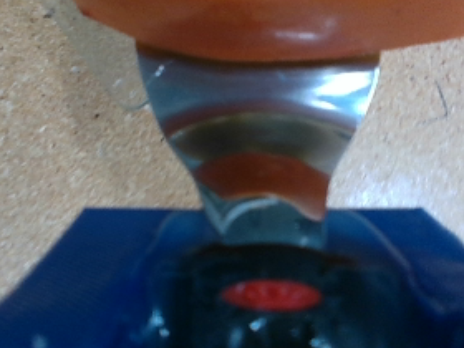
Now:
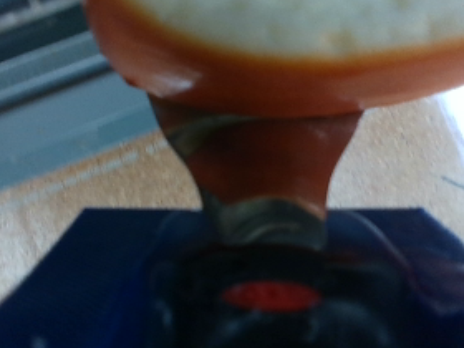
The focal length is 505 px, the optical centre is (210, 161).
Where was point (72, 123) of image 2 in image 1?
out of view
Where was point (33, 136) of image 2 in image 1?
out of view
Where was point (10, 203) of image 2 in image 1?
out of view
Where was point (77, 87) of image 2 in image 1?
out of view
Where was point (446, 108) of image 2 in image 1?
out of view
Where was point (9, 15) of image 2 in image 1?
out of view
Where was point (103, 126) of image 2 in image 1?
out of view
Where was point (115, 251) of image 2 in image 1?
on the gripper
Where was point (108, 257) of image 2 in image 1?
on the gripper
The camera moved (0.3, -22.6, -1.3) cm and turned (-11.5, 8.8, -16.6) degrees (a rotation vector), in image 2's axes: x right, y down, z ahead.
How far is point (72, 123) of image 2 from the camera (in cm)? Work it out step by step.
Match in image 1: out of view, so can't triangulate
Depth by eye ≈ 16.5 cm
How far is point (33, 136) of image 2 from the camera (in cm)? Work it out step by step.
Match in image 1: out of view, so can't triangulate
Depth by eye ≈ 16.4 cm
